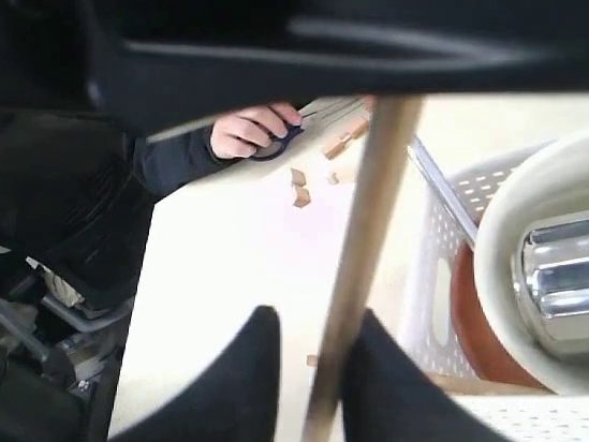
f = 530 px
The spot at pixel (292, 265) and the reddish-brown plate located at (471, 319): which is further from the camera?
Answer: the spot at pixel (292, 265)
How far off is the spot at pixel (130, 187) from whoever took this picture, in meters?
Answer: about 1.390 m
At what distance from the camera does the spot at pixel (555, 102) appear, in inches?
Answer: about 16.9 in
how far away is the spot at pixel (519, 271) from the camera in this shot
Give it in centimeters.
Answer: about 23.5 cm
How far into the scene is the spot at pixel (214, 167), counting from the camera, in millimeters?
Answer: about 697 mm
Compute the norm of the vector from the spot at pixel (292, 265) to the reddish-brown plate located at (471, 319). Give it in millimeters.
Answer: about 233 mm
